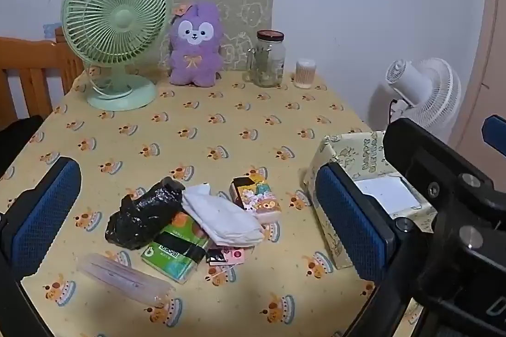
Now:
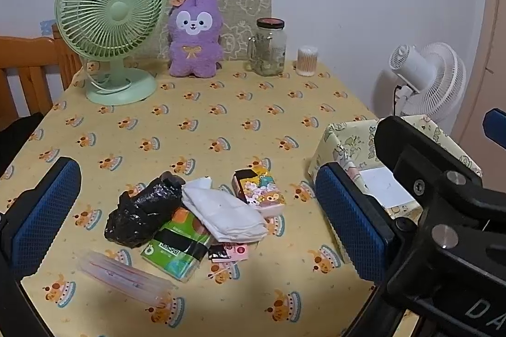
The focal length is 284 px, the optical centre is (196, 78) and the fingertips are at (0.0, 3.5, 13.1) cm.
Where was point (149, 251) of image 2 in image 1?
[149, 253]
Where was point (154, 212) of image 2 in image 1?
[155, 215]
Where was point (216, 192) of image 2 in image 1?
[214, 198]
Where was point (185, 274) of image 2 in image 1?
[183, 276]
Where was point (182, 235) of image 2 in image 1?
[181, 239]
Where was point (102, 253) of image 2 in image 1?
[103, 255]
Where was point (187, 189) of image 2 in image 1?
[187, 195]
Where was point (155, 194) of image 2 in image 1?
[157, 198]
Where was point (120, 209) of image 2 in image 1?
[122, 212]
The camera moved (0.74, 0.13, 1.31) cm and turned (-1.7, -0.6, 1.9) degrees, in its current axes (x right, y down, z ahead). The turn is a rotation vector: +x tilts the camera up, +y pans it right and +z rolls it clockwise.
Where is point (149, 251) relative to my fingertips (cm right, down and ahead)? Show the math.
Match in image 1: (149, 253)
Lens distortion: too large to triangulate
Depth by eye: about 25.5 cm
Right of the camera: about -4.9 cm
Down from the camera: about 18.1 cm
From the fingertips = (right, down, depth) - fingertips = (-4.9, 18.1, 25.5) - (0.0, 3.5, 13.1) = (-4.9, 14.6, 12.4) cm
Would closing now pinch that exact spot? no
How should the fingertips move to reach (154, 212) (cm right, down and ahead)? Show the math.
Match in image 1: (155, 215)
Lens distortion: too large to triangulate
Depth by eye: about 27.6 cm
Right of the camera: about -4.5 cm
Down from the camera: about 14.2 cm
From the fingertips = (right, down, depth) - fingertips = (-4.5, 14.2, 27.6) - (0.0, 3.5, 13.1) = (-4.5, 10.7, 14.5) cm
Would closing now pinch that exact spot? no
